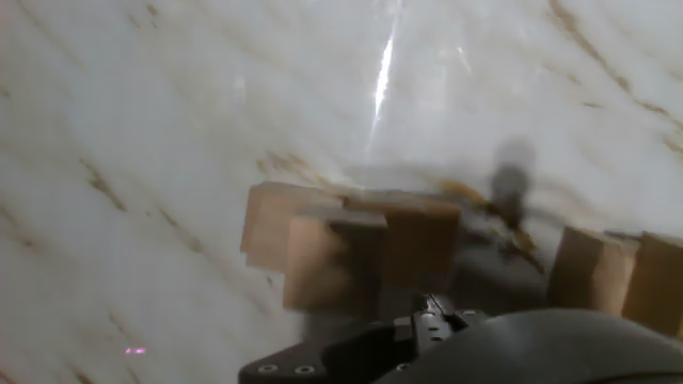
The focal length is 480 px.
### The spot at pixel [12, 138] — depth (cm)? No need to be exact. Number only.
40

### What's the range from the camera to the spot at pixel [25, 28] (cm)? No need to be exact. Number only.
40

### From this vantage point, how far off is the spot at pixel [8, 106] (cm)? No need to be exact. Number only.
40

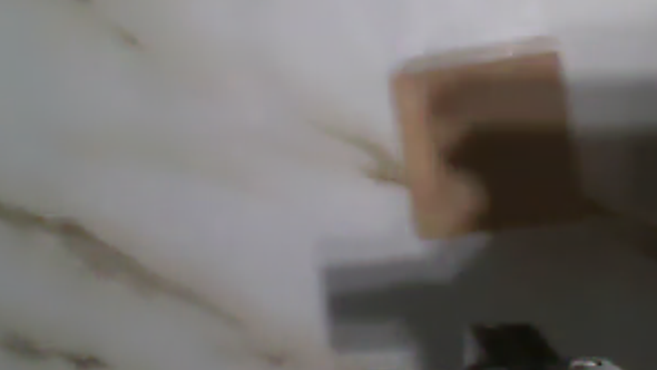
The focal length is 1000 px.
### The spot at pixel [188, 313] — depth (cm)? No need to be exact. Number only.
37

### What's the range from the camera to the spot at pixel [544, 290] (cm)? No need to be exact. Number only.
34

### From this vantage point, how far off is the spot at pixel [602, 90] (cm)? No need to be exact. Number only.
32

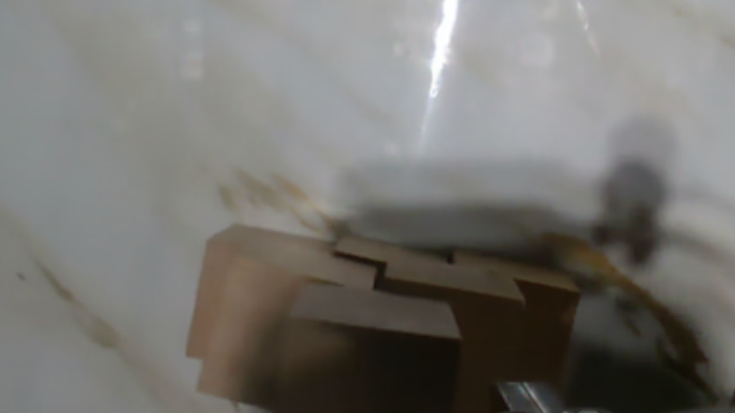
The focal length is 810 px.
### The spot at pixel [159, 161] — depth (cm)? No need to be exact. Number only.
37

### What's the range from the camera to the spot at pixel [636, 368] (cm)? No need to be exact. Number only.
37

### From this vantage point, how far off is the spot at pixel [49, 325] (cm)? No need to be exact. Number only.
38

